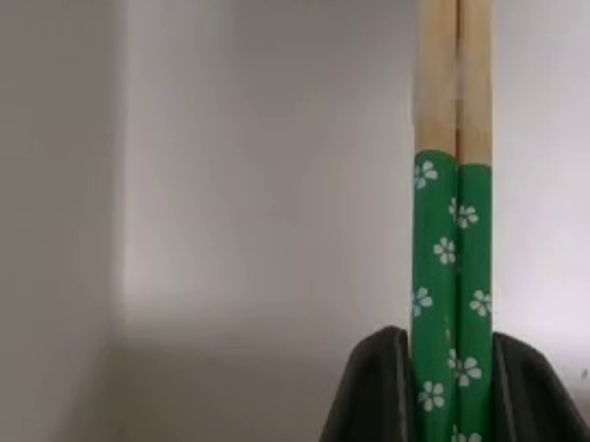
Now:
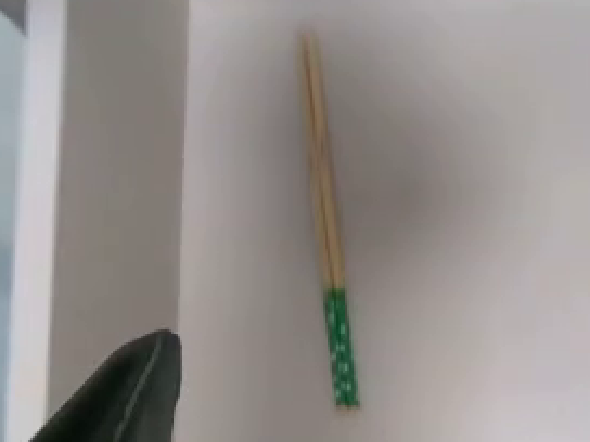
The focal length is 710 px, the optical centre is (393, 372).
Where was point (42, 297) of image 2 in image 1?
out of view
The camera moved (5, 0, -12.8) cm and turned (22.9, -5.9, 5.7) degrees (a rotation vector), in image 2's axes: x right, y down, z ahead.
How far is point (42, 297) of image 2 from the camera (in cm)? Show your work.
Match in image 1: out of view, so can't triangulate
Estimated depth ≈ 32.7 cm
